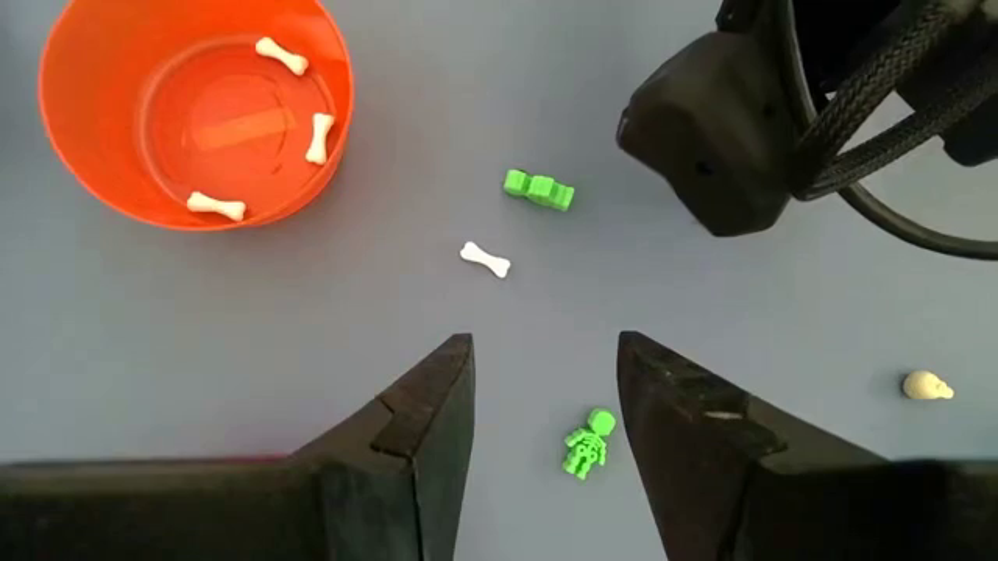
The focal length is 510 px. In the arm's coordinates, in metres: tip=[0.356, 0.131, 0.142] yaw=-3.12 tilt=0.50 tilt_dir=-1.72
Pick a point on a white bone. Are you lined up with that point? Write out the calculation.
White bone: at (485, 259)
Going straight down, the gripper lands at: (491, 354)
Gap right in the picture ≈ -0.003 m
Gap up in the picture ≈ 0.046 m
Picture right, in the arm's axes = (cos(yaw), sin(yaw)) = (cos(-3.12), sin(-3.12)) = (-1.000, -0.022)
Picture up, in the arm's axes = (-sin(yaw), cos(yaw)) = (0.022, -1.000)
Move = gap right · picture right + gap up · picture up = -0.003 · (-1.000, -0.022) + 0.046 · (0.022, -1.000) = (0.004, -0.046) m
Target = tip + move = (0.356, 0.131) + (0.004, -0.046) = (0.360, 0.085) m
Distance to move = √(0.004² + (-0.046)²) = 0.046 m
Lined up (within 0.02 m)? 0.046 ≥ 0.02, so no
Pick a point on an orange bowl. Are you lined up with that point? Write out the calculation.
Orange bowl: at (195, 109)
Going straight down, the gripper lands at: (491, 354)
Gap right in the picture ≈ -0.144 m
Gap up in the picture ≈ 0.115 m
Picture right, in the arm's axes = (cos(yaw), sin(yaw)) = (cos(-3.12), sin(-3.12)) = (-1.000, -0.022)
Picture up, in the arm's axes = (-sin(yaw), cos(yaw)) = (0.022, -1.000)
Move = gap right · picture right + gap up · picture up = -0.144 · (-1.000, -0.022) + 0.115 · (0.022, -1.000) = (0.147, -0.112) m
Target = tip + move = (0.356, 0.131) + (0.147, -0.112) = (0.503, 0.019) m
Distance to move = √(0.147² + (-0.112)²) = 0.185 m
Lined up (within 0.02 m)? 0.185 ≥ 0.02, so no
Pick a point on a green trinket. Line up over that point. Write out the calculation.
Green trinket: at (538, 192)
Going straight down, the gripper lands at: (491, 354)
Gap right in the picture ≈ 0.022 m
Gap up in the picture ≈ 0.079 m
Picture right, in the arm's axes = (cos(yaw), sin(yaw)) = (cos(-3.12), sin(-3.12)) = (-1.000, -0.022)
Picture up, in the arm's axes = (-sin(yaw), cos(yaw)) = (0.022, -1.000)
Move = gap right · picture right + gap up · picture up = 0.022 · (-1.000, -0.022) + 0.079 · (0.022, -1.000) = (-0.020, -0.079) m
Target = tip + move = (0.356, 0.131) + (-0.020, -0.079) = (0.336, 0.052) m
Distance to move = √((-0.020)² + (-0.079)²) = 0.081 m
Lined up before the move (within 0.02 m)? 0.081 ≥ 0.02, so no
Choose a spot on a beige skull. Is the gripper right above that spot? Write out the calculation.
Beige skull: at (928, 384)
Going straight down, the gripper lands at: (491, 354)
Gap right in the picture ≈ 0.239 m
Gap up in the picture ≈ -0.016 m
Picture right, in the arm's axes = (cos(yaw), sin(yaw)) = (cos(-3.12), sin(-3.12)) = (-1.000, -0.022)
Picture up, in the arm's axes = (-sin(yaw), cos(yaw)) = (0.022, -1.000)
Move = gap right · picture right + gap up · picture up = 0.239 · (-1.000, -0.022) + (-0.016) · (0.022, -1.000) = (-0.239, 0.011) m
Target = tip + move = (0.356, 0.131) + (-0.239, 0.011) = (0.117, 0.142) m
Distance to move = √((-0.239)² + 0.011²) = 0.239 m
Lined up (within 0.02 m)? 0.239 ≥ 0.02, so no
